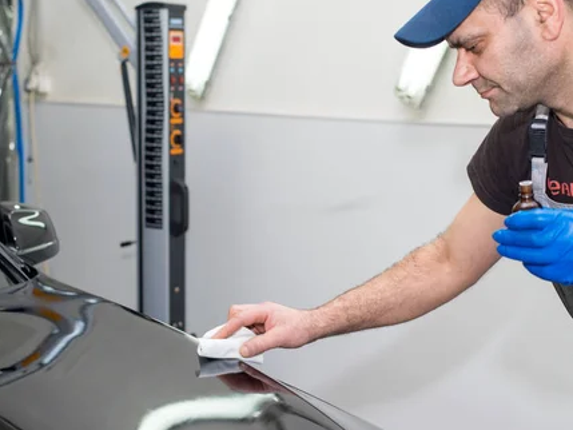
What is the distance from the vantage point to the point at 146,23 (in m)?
3.36

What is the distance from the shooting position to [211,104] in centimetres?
392

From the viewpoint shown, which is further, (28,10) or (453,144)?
(28,10)

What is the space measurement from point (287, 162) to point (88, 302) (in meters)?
1.85

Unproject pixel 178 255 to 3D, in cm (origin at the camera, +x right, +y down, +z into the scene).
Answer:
(-42, 16, 349)

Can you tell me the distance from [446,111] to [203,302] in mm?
1632

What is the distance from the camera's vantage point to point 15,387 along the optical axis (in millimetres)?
1395

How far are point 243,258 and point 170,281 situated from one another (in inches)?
18.4

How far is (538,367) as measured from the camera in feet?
9.20

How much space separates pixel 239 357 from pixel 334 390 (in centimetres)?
192

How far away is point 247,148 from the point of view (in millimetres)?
3767

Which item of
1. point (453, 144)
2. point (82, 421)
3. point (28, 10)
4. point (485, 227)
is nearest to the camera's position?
point (82, 421)

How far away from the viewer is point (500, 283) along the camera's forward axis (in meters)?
2.90

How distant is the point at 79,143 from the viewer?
4.77 meters

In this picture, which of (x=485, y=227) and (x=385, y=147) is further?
(x=385, y=147)

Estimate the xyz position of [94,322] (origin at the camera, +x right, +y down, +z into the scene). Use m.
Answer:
(-0.37, 0.21, 1.72)

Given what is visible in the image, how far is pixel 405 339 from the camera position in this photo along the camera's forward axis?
3.22 m

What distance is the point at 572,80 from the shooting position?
5.01ft

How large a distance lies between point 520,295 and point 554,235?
1490 millimetres

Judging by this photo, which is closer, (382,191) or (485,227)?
(485,227)

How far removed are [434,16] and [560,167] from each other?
0.37m

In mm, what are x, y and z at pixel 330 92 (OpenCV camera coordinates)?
(168, -466, 3384)

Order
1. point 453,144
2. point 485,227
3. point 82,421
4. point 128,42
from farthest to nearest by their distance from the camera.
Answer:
1. point 128,42
2. point 453,144
3. point 485,227
4. point 82,421
